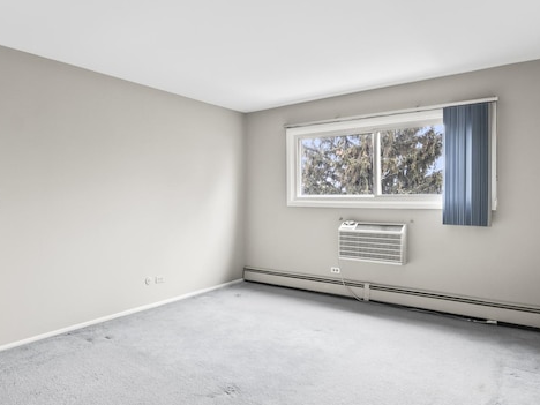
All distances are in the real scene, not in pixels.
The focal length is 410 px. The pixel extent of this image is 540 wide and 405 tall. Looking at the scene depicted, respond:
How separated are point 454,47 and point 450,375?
8.07 feet

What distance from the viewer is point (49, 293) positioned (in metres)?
3.36

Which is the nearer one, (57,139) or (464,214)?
(57,139)

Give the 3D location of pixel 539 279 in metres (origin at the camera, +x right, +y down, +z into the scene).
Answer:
(2.36, 0.68, 3.79)

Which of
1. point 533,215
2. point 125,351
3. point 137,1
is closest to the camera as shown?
point 137,1

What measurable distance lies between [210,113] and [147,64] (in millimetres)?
1567

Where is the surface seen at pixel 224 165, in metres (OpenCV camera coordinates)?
(-0.60, -0.48, 5.30)

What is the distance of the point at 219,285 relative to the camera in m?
5.21

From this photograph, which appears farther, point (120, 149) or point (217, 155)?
point (217, 155)

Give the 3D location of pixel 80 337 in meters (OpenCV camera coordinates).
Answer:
(-1.59, 1.13, 3.33)

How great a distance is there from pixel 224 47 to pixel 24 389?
2765 mm

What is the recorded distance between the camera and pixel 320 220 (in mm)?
5032

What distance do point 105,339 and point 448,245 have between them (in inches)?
131

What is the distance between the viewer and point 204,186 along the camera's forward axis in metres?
4.99

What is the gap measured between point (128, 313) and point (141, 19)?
8.99ft

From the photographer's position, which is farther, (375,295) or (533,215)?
(375,295)

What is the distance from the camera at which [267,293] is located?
496cm

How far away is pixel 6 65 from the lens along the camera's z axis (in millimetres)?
3022

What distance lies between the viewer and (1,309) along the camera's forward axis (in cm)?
303

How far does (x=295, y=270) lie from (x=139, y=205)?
216cm

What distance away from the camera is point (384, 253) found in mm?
4429

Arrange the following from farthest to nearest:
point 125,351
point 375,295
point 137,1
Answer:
point 375,295
point 125,351
point 137,1

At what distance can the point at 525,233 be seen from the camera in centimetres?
383
